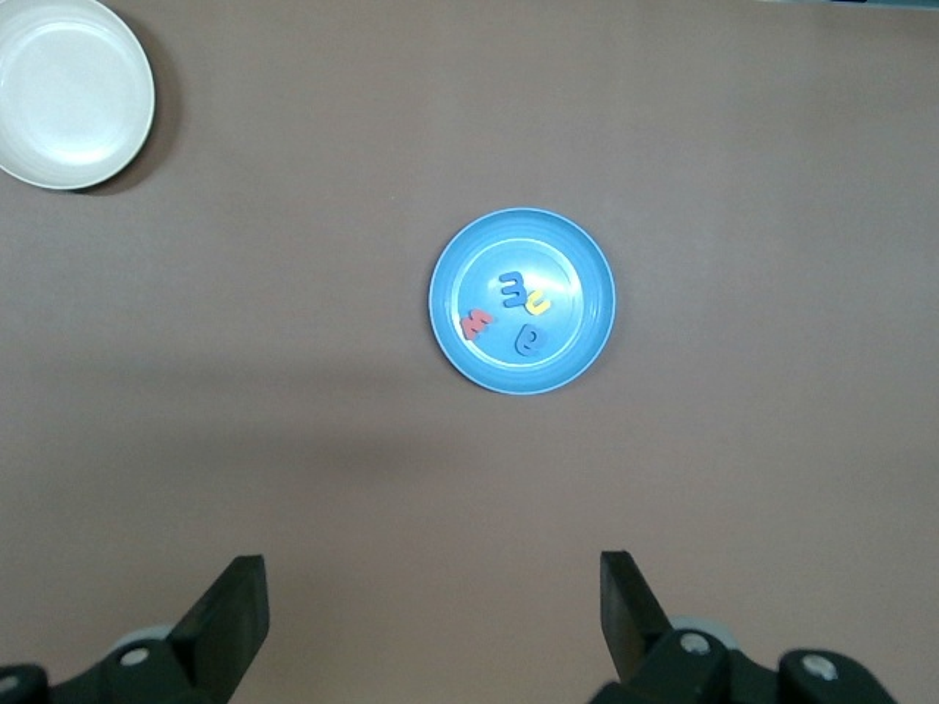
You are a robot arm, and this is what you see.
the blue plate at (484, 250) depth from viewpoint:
61.4 centimeters
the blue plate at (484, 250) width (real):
19.7 centimeters
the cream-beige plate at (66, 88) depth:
59.9 centimeters
